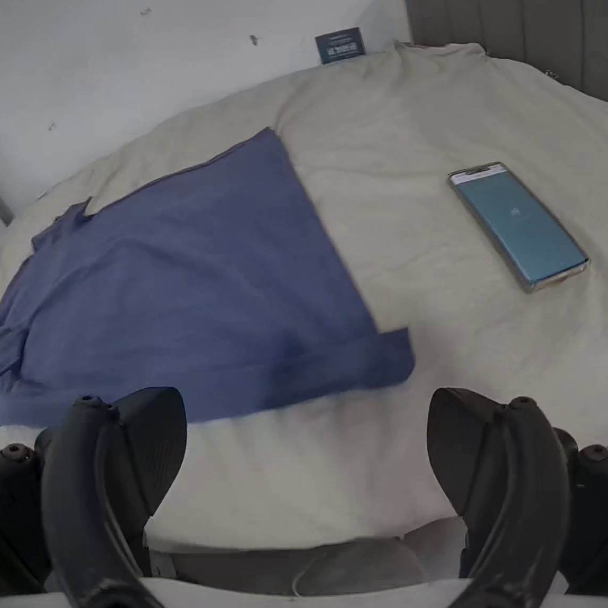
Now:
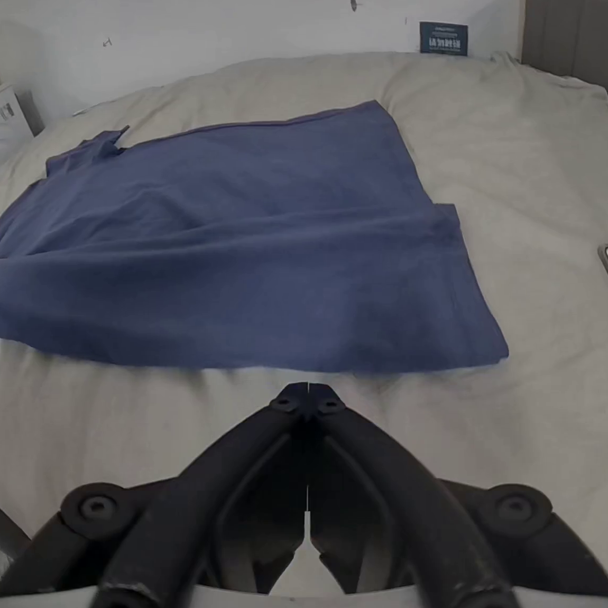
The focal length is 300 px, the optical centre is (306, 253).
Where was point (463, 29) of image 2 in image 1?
[355, 31]
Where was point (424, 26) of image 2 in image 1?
[319, 40]
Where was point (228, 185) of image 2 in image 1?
[172, 219]
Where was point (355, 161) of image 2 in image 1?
[253, 178]
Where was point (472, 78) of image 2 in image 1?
[357, 76]
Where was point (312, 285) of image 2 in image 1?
[228, 261]
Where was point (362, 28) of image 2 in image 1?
[266, 57]
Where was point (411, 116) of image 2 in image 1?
[297, 130]
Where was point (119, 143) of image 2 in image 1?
[87, 212]
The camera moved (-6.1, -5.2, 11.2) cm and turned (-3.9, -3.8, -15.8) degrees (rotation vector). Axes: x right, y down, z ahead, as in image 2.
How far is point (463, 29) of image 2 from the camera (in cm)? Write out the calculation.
Same point in image 1: (355, 31)
Lens distortion: too large to triangulate
Depth ≈ 75.3 cm
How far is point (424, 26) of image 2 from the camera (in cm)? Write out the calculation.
Same point in image 1: (319, 40)
Lens distortion: too large to triangulate
Depth ≈ 77.8 cm
